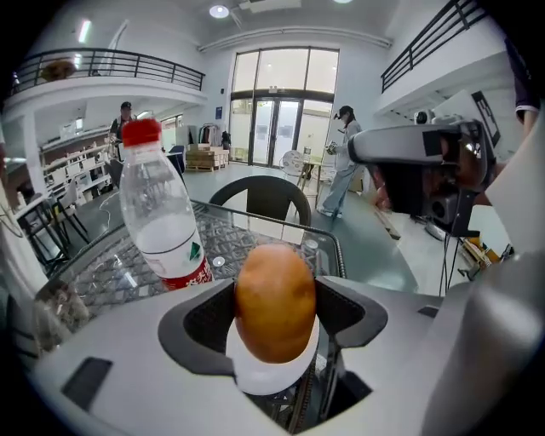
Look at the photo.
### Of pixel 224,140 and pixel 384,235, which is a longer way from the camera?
pixel 224,140

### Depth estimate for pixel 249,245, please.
approximately 0.31 m

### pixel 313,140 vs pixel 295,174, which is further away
pixel 313,140

